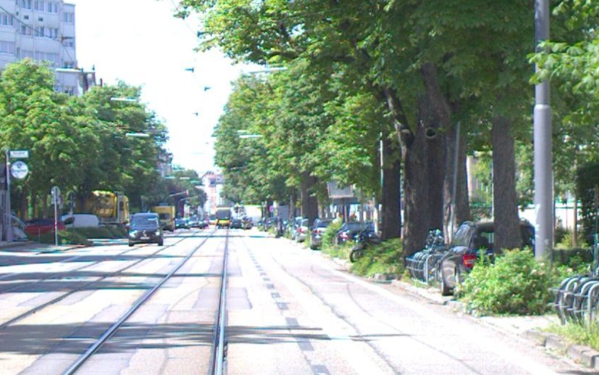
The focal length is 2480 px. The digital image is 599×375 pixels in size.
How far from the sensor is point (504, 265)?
130 feet

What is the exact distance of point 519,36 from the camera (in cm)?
4128

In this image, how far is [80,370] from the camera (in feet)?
82.5

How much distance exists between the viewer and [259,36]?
70.4m

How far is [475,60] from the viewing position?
46.1 metres

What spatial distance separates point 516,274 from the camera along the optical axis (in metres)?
38.6

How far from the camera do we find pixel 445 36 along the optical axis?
150ft

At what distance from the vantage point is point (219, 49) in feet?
239
